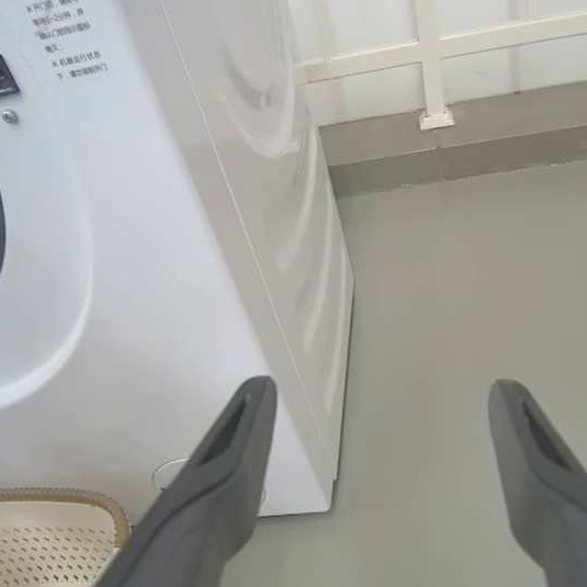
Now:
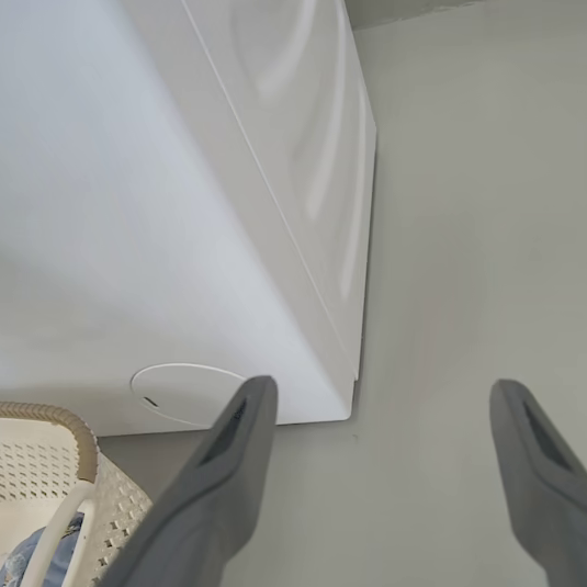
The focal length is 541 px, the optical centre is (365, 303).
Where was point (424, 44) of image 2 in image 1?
[393, 212]
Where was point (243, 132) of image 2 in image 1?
[267, 288]
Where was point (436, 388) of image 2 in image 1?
[398, 487]
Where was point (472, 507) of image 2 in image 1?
[426, 582]
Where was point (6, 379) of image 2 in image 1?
[48, 469]
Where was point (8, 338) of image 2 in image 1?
[65, 432]
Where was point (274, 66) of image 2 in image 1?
[287, 242]
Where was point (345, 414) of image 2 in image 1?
[326, 506]
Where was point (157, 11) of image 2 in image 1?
[229, 221]
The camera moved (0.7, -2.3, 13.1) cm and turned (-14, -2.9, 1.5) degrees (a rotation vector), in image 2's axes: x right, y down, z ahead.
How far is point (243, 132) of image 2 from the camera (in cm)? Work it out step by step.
Match in image 1: (267, 288)
Lens distortion: small
With the camera's turn undone = (267, 288) rotated by (14, 2.9, -1.5) degrees = (290, 155)
Parallax in x = 290 - 243 = 47 px
Pixels from centre = 290 - 365 = -75 px
Depth = (focal length * move right - pixels from centre * move ahead) / parallax = (541 * 0.7 - (-75) * 13.1) / 47 = (378.7 - (-982.5)) / 47 = 1361.2 / 47 = 29.0 cm
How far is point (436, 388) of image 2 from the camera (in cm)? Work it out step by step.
Match in image 1: (398, 487)
Lens distortion: small
With the camera's turn undone = (398, 487) rotated by (14, 2.9, -1.5) degrees = (426, 348)
Parallax in y = 348 - 388 = -40 px
Pixels from centre = 348 - 303 = 45 px
Depth = (focal length * move down - pixels from centre * move ahead) / parallax = (541 * (-2.3) - 45 * 13.1) / (-40) = (-1244.3 - 589.5) / (-40) = -1833.8 / (-40) = 45.8 cm
